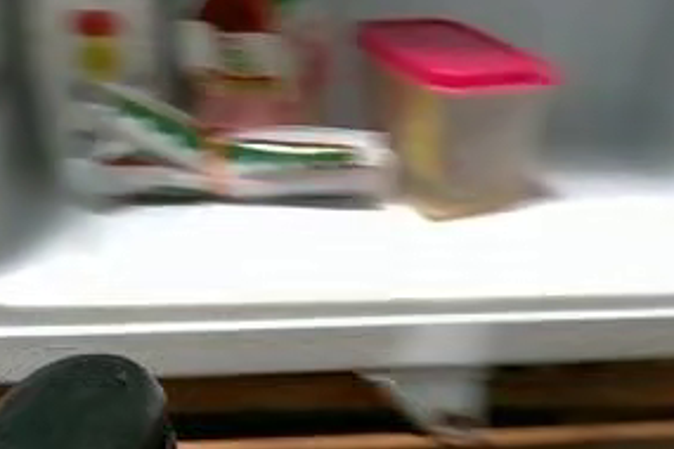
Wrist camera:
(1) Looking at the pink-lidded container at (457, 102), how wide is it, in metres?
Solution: roughly 0.072 m
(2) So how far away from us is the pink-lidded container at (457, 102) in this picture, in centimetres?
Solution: roughly 40.4 cm
